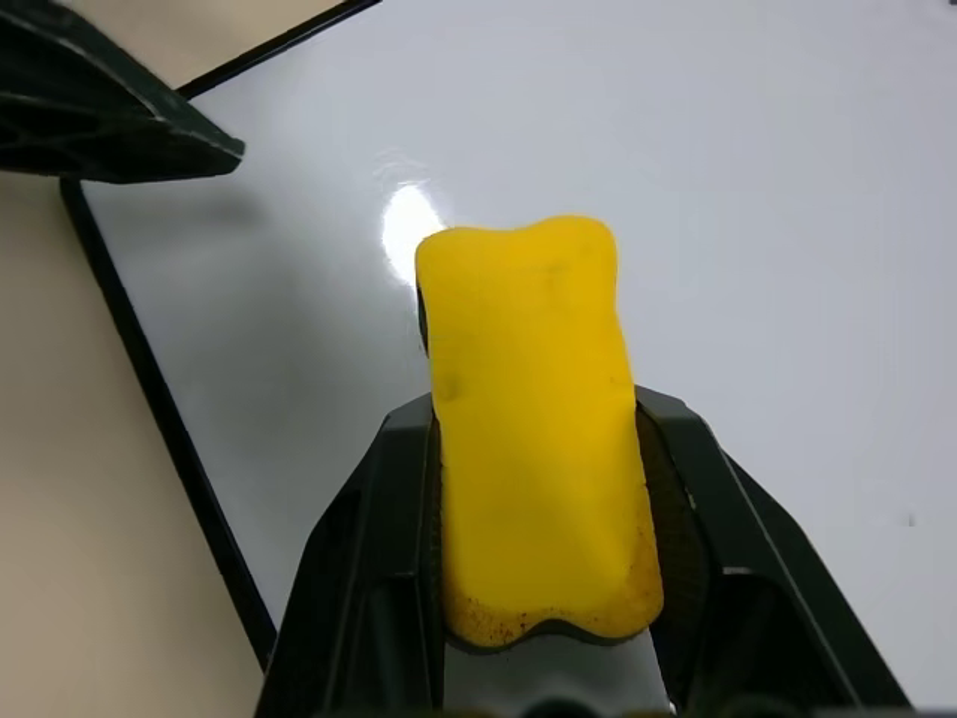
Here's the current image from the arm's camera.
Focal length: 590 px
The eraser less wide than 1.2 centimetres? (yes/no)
no
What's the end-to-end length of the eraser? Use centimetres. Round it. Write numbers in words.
six centimetres
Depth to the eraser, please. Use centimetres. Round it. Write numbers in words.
eight centimetres
